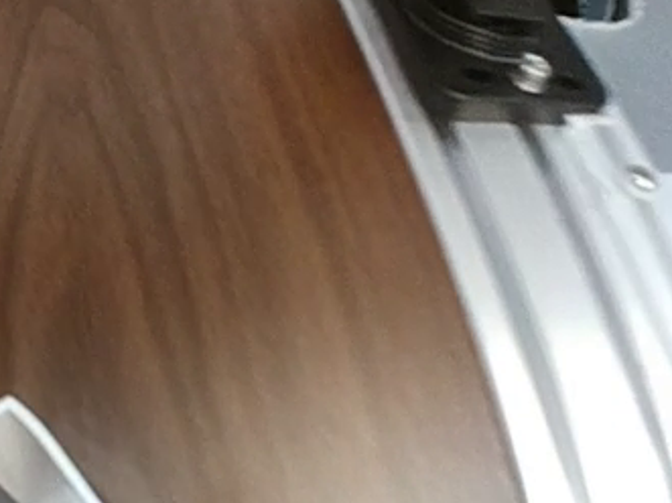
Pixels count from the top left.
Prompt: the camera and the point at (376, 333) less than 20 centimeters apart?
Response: yes

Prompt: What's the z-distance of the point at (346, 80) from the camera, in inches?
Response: about 8 inches

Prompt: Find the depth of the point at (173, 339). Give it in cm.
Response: about 14 centimeters

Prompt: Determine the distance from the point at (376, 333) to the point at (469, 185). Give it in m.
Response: about 0.06 meters

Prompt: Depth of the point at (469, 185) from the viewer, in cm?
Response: about 19 centimeters

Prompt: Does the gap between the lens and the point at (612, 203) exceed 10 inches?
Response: no

